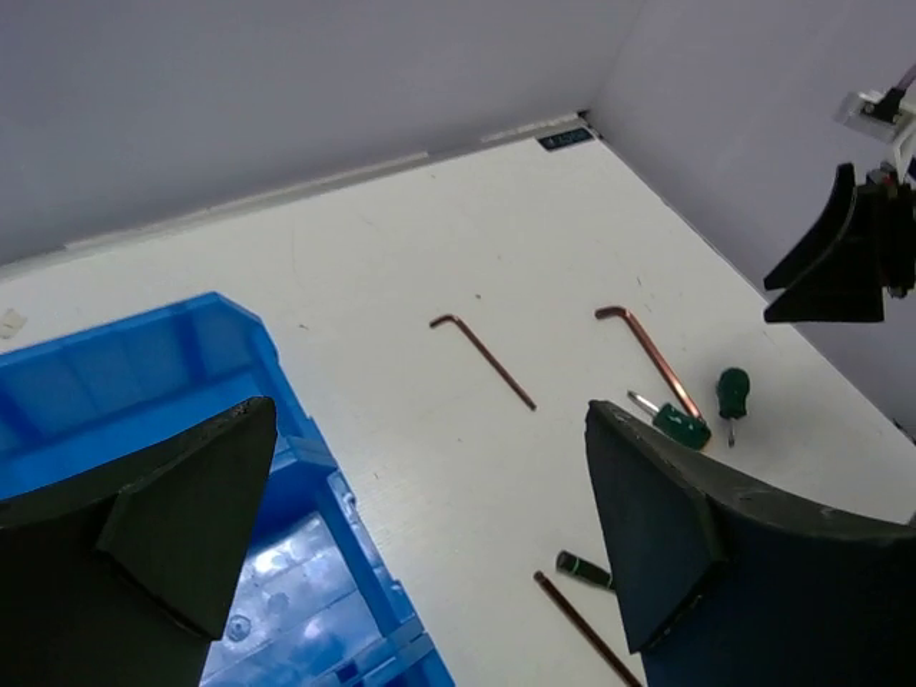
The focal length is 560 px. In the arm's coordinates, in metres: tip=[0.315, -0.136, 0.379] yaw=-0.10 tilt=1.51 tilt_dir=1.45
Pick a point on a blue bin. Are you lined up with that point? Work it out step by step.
Blue bin: pixel (322, 619)
Going straight down, the gripper lands at: (330, 636)
Gap right in the picture ≈ -0.007 m
Gap up in the picture ≈ 0.012 m
Picture right, in the arm's axes = (cos(yaw), sin(yaw)) = (cos(-0.10), sin(-0.10)) = (0.995, -0.100)
Picture up, in the arm's axes = (-sin(yaw), cos(yaw)) = (0.100, 0.995)
Move = gap right × picture right + gap up × picture up = -0.007 × (0.995, -0.100) + 0.012 × (0.100, 0.995) = (-0.006, 0.013) m
Target = tip + move = (0.315, -0.136) + (-0.006, 0.013) = (0.309, -0.123) m
Distance to move = √((-0.006)² + 0.013²) = 0.014 m
Lined up (within 0.02 m)? 0.014 < 0.02, so yes
